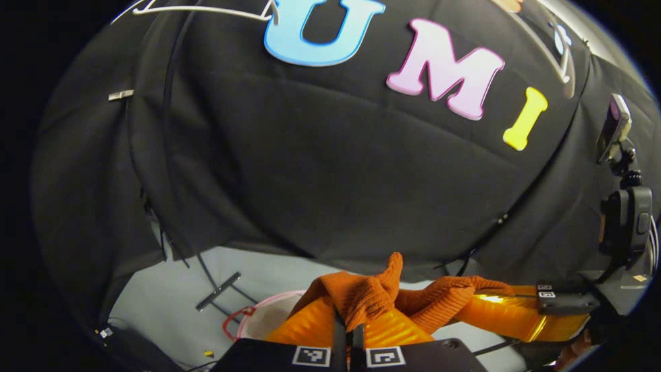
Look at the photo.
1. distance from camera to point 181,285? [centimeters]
The camera sees point 181,285 at a depth of 81.2 cm.
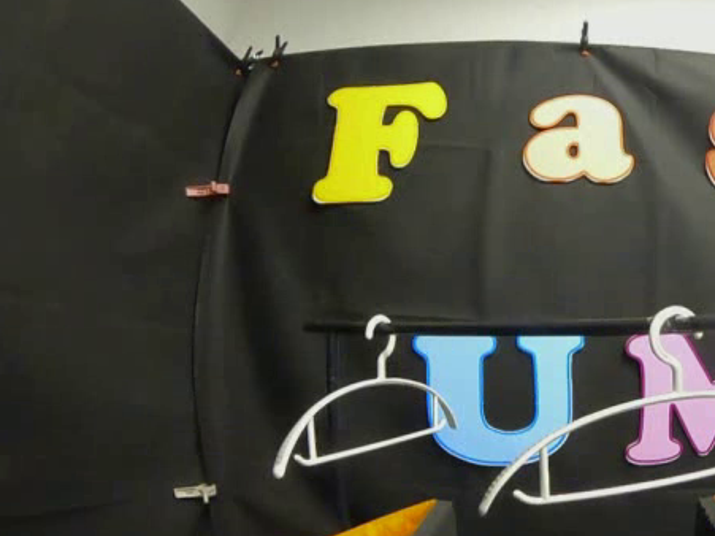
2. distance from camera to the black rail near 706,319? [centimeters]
The camera sees the black rail near 706,319 at a depth of 36.5 cm.
